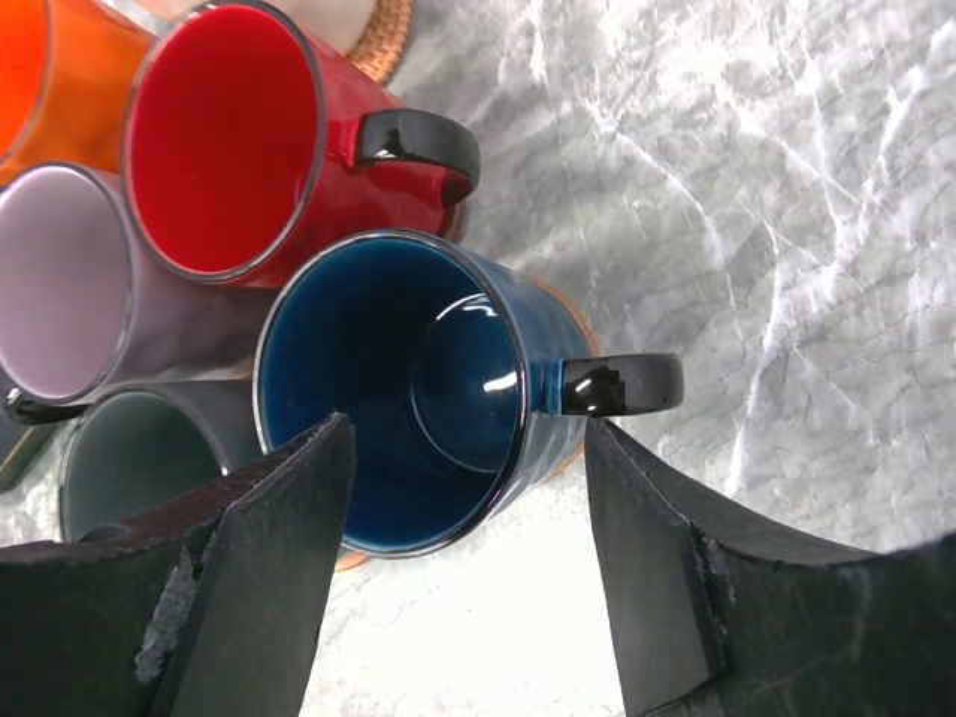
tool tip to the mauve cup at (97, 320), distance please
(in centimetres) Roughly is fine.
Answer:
21 centimetres.
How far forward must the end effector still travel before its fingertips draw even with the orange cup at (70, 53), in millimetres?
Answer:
148 millimetres.
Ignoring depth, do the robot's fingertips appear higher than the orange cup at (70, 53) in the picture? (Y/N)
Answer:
N.
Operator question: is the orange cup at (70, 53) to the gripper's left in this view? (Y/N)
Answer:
Y.
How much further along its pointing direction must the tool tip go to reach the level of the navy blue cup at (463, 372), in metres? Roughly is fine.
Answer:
0.06 metres.
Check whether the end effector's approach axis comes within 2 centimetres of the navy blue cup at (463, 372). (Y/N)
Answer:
N.
